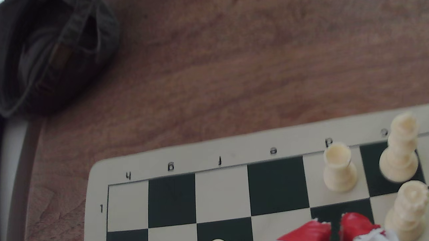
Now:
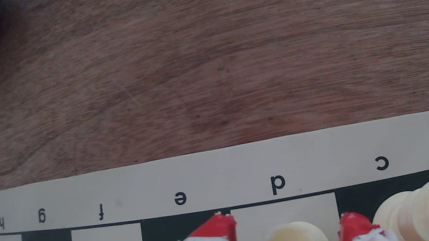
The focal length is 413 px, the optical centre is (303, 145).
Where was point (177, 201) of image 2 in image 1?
[271, 151]
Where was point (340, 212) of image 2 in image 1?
[362, 156]
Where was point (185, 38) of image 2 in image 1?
[274, 71]
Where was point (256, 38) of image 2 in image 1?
[315, 72]
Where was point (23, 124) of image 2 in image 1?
[153, 115]
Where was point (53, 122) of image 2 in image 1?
[182, 113]
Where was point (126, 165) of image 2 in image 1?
[238, 136]
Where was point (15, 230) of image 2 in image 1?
[142, 178]
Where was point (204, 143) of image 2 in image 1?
[287, 124]
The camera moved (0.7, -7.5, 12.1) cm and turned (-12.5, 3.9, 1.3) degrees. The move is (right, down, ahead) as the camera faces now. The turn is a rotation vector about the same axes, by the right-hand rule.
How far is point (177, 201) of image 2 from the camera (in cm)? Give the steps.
Same point in image 1: (271, 151)
Lens distortion: too large to triangulate
Estimated depth ≈ 14.7 cm
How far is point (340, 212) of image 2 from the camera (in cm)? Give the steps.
Same point in image 1: (362, 156)
Lens distortion: small
Corrected for the turn = (362, 156) rotated by (12.5, -3.9, -1.3) degrees = (333, 64)
Shift in y = 64 − 212 = -148 px
Pixels from centre = 64 − 145 = -81 px
Depth = (focal length × move down − pixels from centre × move ahead) / shift = (413 × (-7.5) − (-81) × 12.1) / (-148) = (-3097.5 − (-980.1)) / (-148) = -2117.4 / (-148) = 14.3 cm
